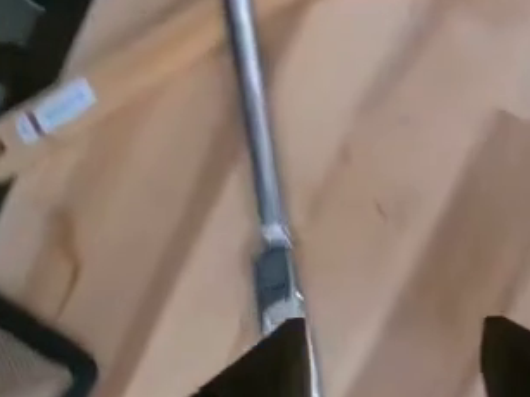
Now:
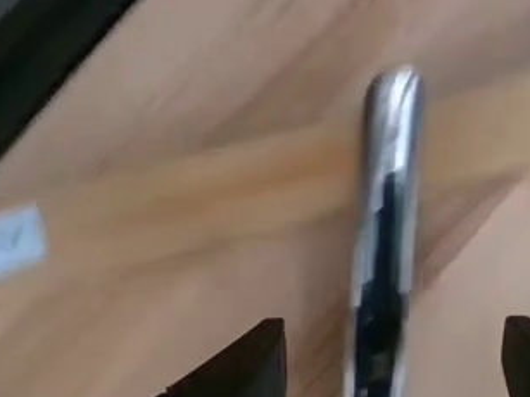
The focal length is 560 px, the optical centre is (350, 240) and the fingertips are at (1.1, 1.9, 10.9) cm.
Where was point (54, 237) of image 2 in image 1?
[97, 89]
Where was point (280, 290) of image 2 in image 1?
[208, 94]
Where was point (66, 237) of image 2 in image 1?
[103, 87]
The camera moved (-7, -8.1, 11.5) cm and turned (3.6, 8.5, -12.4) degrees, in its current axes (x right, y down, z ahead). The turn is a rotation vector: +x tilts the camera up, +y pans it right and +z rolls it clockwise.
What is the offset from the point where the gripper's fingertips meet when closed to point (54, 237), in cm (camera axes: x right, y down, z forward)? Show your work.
In image 1: (97, 89)
Lens distortion: small
Corrected for the turn = (97, 89) rotated by (-3.6, -8.5, 12.4) degrees = (34, 53)
Parallax in y = 53 - 237 = -184 px
Pixels from centre = 53 - 240 = -187 px
Depth = (focal length * move down - pixels from centre * move ahead) / parallax = (560 * (-8.1) - (-187) * 11.5) / (-184) = (-4536 - (-2150.5)) / (-184) = -2385.5 / (-184) = 13.0 cm
Right of the camera = (x - centre x) * depth / focal length = (54 - 350) * 13.0 / 560 = -6.9 cm
Down from the camera = (y - centre y) * depth / focal length = (237 - 240) * 13.0 / 560 = -0.1 cm
From the fingertips = (right, down, depth) - fingertips = (-6.9, -0.1, 13.0) - (1.1, 1.9, 10.9) = (-8.0, -2.0, 2.1) cm
Between the fingers? no
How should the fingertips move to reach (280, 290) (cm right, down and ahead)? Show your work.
In image 1: (208, 94)
Lens distortion: small
Corrected for the turn = (208, 94) rotated by (-3.6, -8.5, 12.4) degrees = (152, 88)
Parallax in y = 88 - 290 = -202 px
Pixels from centre = 88 - 240 = -152 px
Depth = (focal length * move down - pixels from centre * move ahead) / parallax = (560 * (-8.1) - (-152) * 11.5) / (-202) = (-4536 - (-1748)) / (-202) = -2788 / (-202) = 13.8 cm
Right of the camera = (x - centre x) * depth / focal length = (280 - 350) * 13.8 / 560 = -1.7 cm
Down from the camera = (y - centre y) * depth / focal length = (290 - 240) * 13.8 / 560 = 1.2 cm
From the fingertips = (right, down, depth) - fingertips = (-1.7, 1.2, 13.8) - (1.1, 1.9, 10.9) = (-2.8, -0.7, 2.9) cm
Between the fingers? no
